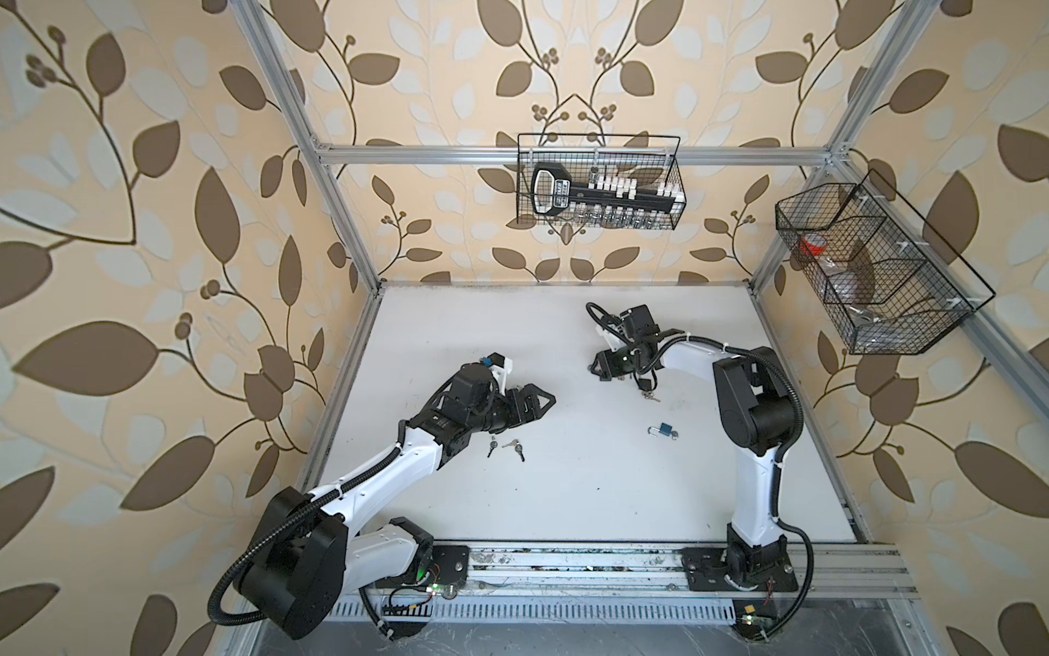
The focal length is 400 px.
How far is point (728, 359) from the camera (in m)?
0.586
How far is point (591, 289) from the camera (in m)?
1.234
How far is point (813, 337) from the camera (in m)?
1.015
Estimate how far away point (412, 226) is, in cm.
111.3
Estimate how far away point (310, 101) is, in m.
0.870
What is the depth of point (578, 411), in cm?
98.9
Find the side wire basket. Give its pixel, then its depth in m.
(890, 286), 0.743 m
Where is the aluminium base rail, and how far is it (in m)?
(510, 581), 0.743 m
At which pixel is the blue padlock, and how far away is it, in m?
(663, 430), 0.927 m
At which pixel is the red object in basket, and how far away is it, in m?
(813, 244), 0.898 m
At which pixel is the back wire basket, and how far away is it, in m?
(595, 181), 0.835 m
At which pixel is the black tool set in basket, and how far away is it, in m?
(553, 191), 0.859 m
